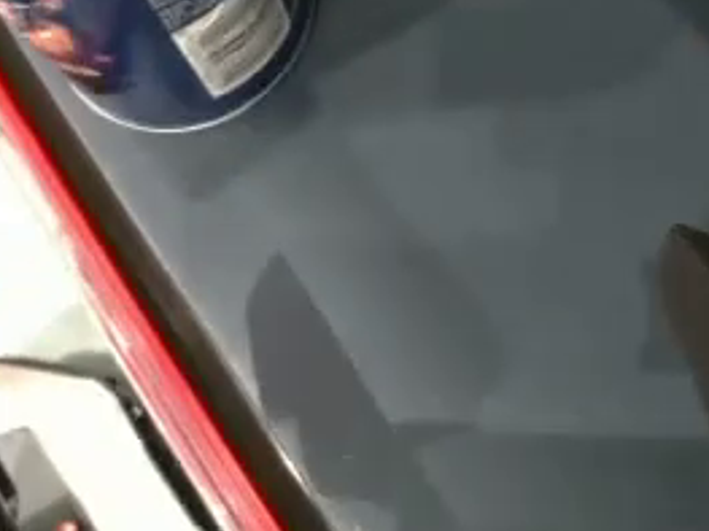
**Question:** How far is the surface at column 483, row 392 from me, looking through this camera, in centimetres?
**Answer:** Estimated at 20.3 centimeters.

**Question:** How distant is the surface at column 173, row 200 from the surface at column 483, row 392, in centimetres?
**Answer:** I get 8.8 centimeters.

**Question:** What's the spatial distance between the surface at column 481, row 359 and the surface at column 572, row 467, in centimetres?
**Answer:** Estimated: 3.0 centimeters.

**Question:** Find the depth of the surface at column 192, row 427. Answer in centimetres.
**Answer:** 20.4 centimeters, roughly.

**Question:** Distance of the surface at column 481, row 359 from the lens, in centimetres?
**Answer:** Roughly 20.5 centimeters from the viewpoint.

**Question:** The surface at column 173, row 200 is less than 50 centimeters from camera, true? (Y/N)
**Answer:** Y

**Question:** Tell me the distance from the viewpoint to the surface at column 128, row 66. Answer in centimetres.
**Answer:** Approximately 18.3 centimeters.

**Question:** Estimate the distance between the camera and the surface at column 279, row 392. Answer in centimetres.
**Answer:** The camera is 20.8 centimeters from the surface at column 279, row 392.

